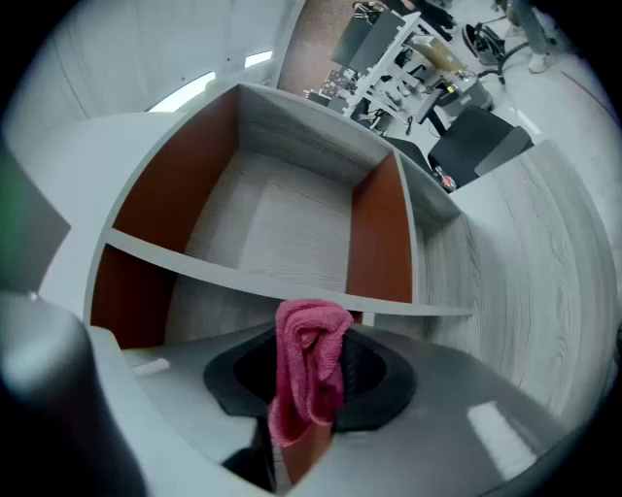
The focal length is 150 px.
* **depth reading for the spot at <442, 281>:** 0.303 m
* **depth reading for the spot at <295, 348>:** 0.077 m
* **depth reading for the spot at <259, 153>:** 0.261 m
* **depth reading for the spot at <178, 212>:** 0.142 m
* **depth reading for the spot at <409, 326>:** 0.274 m
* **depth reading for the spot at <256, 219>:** 0.229 m
